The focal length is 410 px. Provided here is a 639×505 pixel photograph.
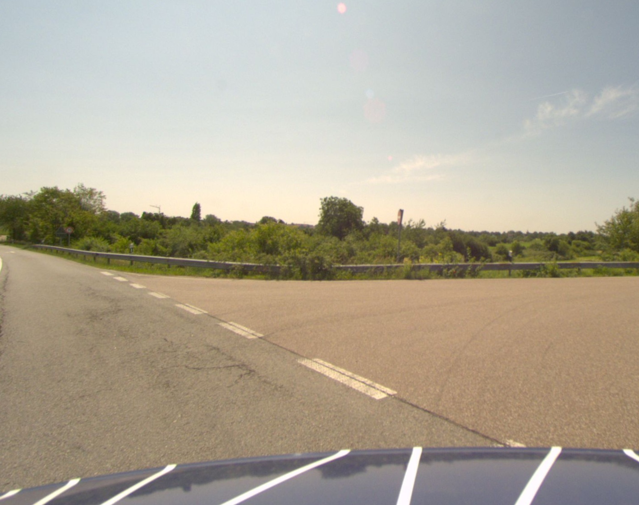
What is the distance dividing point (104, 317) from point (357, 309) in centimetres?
526

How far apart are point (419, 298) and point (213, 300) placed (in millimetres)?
5586

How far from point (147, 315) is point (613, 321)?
9873 millimetres

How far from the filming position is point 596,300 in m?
9.61

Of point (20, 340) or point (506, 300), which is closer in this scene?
point (20, 340)

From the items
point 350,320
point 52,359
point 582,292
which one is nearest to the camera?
point 52,359

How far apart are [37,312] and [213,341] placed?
5.92 metres

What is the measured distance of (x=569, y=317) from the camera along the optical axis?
774 cm

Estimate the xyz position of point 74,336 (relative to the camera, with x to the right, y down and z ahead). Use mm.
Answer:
(-3970, 1426, 8296)

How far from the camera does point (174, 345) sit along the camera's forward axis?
23.6 feet

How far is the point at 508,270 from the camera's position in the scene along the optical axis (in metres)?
16.0

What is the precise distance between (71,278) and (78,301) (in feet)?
25.6

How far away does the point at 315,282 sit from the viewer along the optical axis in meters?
15.6

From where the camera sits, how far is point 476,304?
9.67 metres

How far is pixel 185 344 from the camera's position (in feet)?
23.7

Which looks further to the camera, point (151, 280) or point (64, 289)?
point (151, 280)

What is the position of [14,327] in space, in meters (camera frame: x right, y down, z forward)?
(-5.49, 1.39, 9.44)

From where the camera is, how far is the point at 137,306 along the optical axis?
11535 mm

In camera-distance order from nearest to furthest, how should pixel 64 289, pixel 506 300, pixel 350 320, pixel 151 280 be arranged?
pixel 350 320 → pixel 506 300 → pixel 64 289 → pixel 151 280

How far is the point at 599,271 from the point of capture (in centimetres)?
1673

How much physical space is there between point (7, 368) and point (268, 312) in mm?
4372

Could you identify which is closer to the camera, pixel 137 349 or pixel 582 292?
pixel 137 349

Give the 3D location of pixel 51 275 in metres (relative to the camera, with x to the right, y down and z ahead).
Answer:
(-11.03, 0.98, 21.16)
